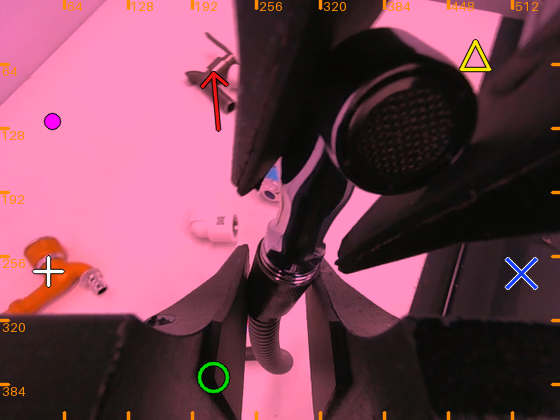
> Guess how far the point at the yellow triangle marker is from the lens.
51.1 centimetres
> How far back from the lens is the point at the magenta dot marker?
53.8 centimetres
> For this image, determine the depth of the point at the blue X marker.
36.8 centimetres
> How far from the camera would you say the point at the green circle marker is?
6.2 centimetres
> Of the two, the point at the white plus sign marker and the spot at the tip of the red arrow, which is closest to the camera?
the point at the white plus sign marker
